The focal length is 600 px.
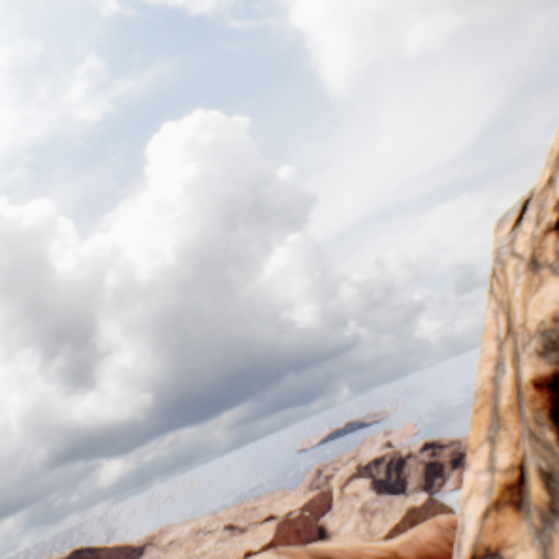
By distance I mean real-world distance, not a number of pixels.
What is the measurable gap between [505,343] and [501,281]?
0.90 metres

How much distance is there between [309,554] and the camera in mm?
16048

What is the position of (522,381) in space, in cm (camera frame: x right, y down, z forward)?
(275, 109, 837)

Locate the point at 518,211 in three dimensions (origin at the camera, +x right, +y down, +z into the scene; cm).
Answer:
(430, -147, 1261)

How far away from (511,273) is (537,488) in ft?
8.83

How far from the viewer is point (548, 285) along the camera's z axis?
26.8ft

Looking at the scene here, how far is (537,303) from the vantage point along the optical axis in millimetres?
8305

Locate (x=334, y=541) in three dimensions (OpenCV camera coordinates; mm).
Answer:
(2026, 12538, 33827)

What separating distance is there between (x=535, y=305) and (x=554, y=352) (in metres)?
0.65

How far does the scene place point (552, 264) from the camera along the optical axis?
818cm

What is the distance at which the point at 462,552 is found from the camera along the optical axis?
9.56 metres

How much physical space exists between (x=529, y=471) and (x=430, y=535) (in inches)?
418

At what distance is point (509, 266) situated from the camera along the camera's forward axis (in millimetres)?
9373

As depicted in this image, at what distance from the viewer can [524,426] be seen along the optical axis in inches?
344

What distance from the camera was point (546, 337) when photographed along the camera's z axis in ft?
26.4

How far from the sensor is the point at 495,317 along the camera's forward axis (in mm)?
10623
